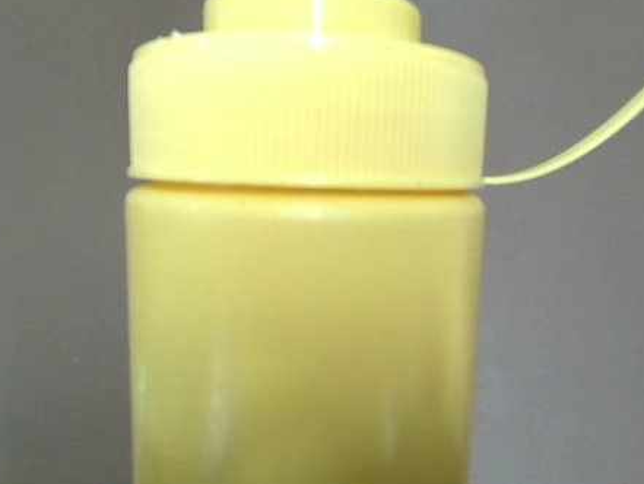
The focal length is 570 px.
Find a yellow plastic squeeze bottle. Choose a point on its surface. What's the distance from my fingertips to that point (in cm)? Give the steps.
Where the fingertips would meet: pixel (316, 456), depth ≈ 16.4 cm
Yellow plastic squeeze bottle: pixel (307, 220), depth ≈ 7.2 cm
Ahead = object depth − fingertip depth = 7.2 − 16.4 = -9.2 cm
Right of the fingertips ≈ 0.5 cm
Down from the fingertips ≈ -6.4 cm
Total distance = √(ahead² + right² + down²) = √((-9.2)² + 0.5² + (-6.4)²) = 11.2 cm
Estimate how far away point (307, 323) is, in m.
0.073
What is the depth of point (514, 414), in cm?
40.9
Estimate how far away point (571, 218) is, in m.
0.445
